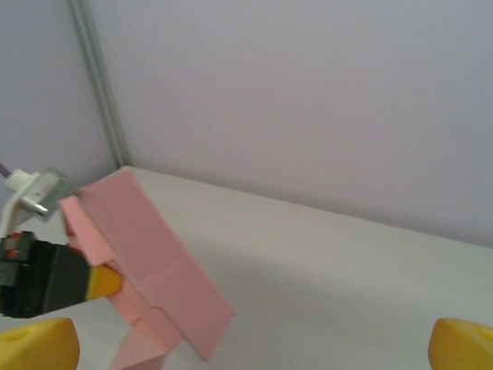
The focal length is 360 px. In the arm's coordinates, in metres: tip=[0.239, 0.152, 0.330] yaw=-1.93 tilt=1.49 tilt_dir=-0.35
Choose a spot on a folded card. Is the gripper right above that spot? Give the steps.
Folded card: pixel (157, 266)
Going straight down, the gripper lands: below the picture
Error right in the picture ≈ -0.063 m
Error up in the picture ≈ 0.094 m
Picture right, in the arm's axes = (cos(yaw), sin(yaw)) = (cos(-1.93), sin(-1.93)) = (-0.352, -0.936)
Picture up, in the arm's axes = (-sin(yaw), cos(yaw)) = (0.936, -0.352)
Move = error right × picture right + error up × picture up = -0.063 × (-0.352, -0.936) + 0.094 × (0.936, -0.352) = (0.110, 0.026) m
Target = tip + move = (0.239, 0.152) + (0.110, 0.026) = (0.349, 0.178) m
Distance to move = √(0.110² + 0.026²) = 0.113 m
Lined up (within 0.02 m)? 0.113 ≥ 0.02, so no
